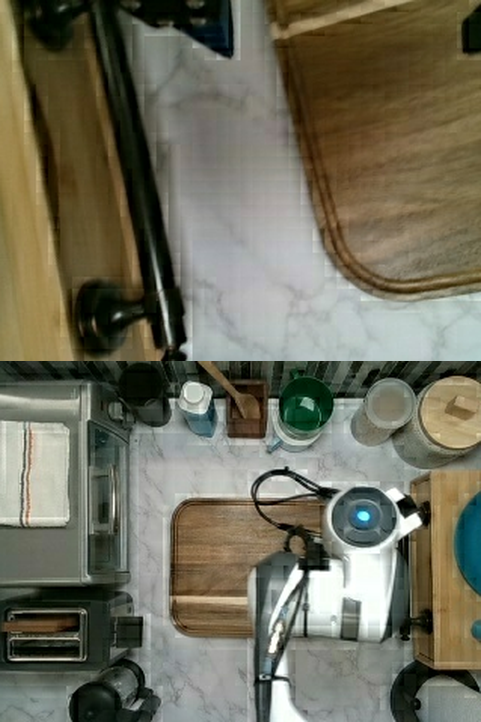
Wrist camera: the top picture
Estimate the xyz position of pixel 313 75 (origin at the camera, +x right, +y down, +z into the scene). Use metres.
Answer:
(0.059, -0.084, 0.370)

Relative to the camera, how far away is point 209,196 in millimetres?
394

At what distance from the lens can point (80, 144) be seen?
35.0 centimetres

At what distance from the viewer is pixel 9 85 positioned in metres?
0.29

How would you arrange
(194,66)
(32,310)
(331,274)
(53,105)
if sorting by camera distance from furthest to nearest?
(194,66) → (331,274) → (53,105) → (32,310)

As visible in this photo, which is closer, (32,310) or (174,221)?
(32,310)

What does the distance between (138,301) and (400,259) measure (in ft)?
0.62

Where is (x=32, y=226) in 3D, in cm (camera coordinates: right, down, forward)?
(-12.3, 2.7, 27.9)

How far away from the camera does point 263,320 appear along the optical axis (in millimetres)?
375

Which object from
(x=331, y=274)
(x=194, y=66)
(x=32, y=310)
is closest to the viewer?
(x=32, y=310)

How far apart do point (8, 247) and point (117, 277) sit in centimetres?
9.2

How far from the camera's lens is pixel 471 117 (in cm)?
33.9

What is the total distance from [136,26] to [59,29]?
9.2cm

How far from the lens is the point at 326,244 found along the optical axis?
354 mm

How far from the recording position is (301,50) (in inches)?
14.73

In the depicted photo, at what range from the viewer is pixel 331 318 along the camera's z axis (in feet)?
1.19

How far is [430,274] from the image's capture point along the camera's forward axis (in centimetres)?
33.8

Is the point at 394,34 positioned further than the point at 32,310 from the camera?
Yes

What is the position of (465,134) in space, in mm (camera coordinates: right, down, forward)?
(166, -34, 339)

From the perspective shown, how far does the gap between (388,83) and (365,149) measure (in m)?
0.05

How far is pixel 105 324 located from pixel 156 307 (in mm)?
32

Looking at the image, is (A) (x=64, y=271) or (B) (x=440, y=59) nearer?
(A) (x=64, y=271)

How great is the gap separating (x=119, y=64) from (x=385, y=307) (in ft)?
0.88
